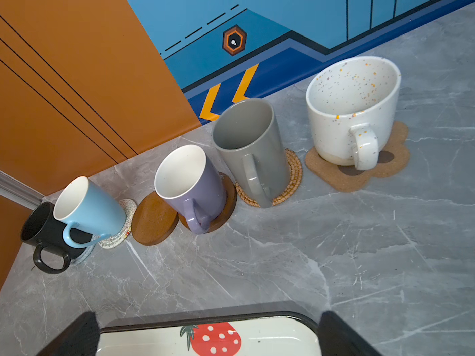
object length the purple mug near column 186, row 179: 4.5 inches.
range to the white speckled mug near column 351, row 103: 12.1 inches.
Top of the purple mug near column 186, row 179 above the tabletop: 3.8 inches.
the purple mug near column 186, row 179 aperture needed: 3.0 inches.
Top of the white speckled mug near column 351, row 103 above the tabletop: 4.0 inches.
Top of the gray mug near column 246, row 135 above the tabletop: 4.7 inches.
